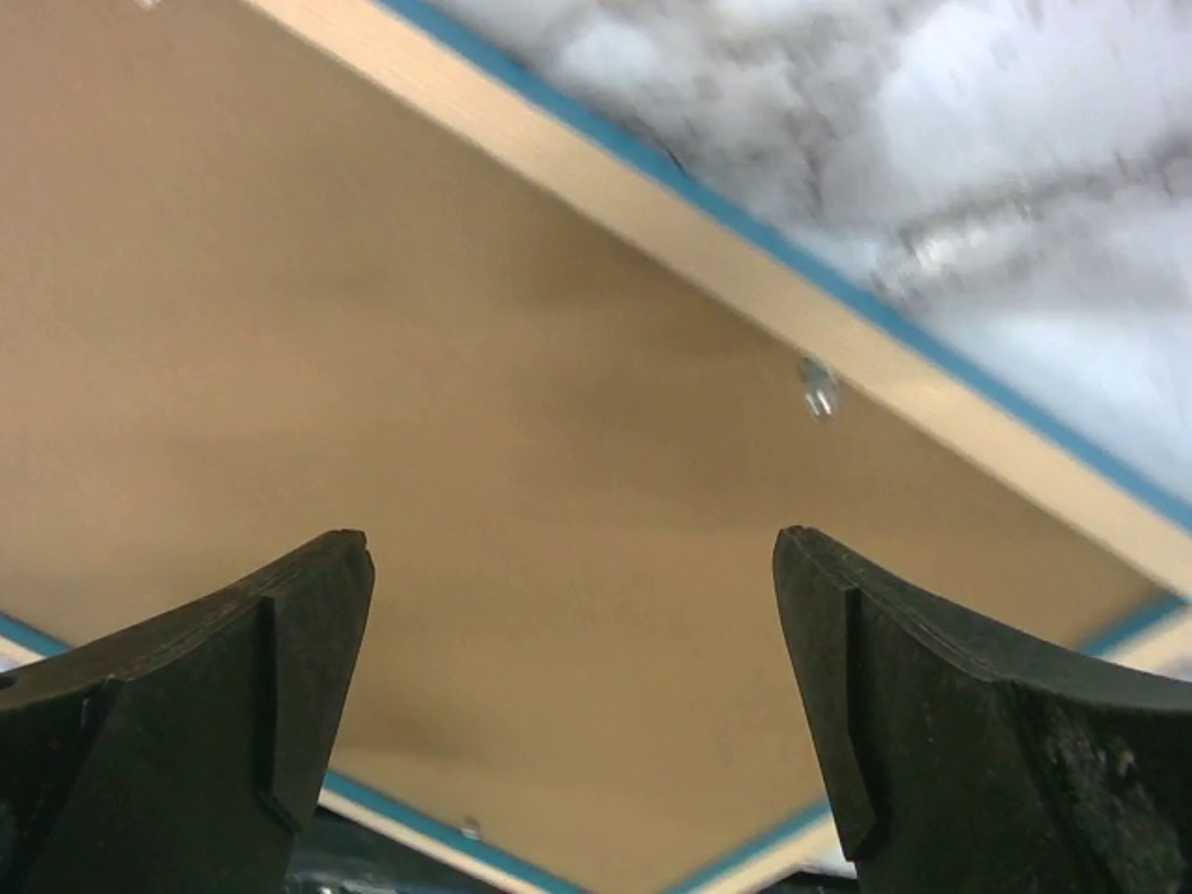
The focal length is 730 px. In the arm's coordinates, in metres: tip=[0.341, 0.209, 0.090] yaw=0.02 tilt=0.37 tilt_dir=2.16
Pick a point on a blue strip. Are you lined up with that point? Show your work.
Blue strip: at (528, 88)
Where the gripper would land: (631, 384)
Gap right in the picture ≈ -0.023 m
Gap up in the picture ≈ 0.077 m
Picture right, in the arm's axes = (cos(yaw), sin(yaw)) = (cos(0.02), sin(0.02)) = (1.000, 0.020)
Picture up, in the arm's axes = (-sin(yaw), cos(yaw)) = (-0.020, 1.000)
Move = gap right * picture right + gap up * picture up = -0.023 * (1.000, 0.020) + 0.077 * (-0.020, 1.000) = (-0.025, 0.077) m
New position = tip + move = (0.341, 0.209) + (-0.025, 0.077) = (0.316, 0.286) m
Distance to move = sqrt((-0.025)^2 + 0.077^2) = 0.081 m
Lined up (within 0.02 m)? 0.081 >= 0.02, so no
